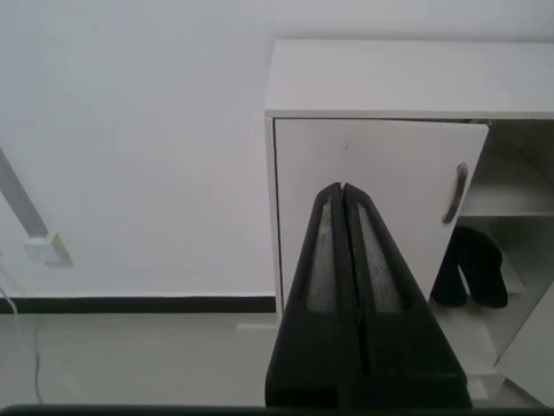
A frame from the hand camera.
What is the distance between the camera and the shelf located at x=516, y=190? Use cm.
63.5 centimetres
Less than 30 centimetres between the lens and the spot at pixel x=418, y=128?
No
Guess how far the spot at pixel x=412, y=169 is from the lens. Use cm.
44.5 centimetres
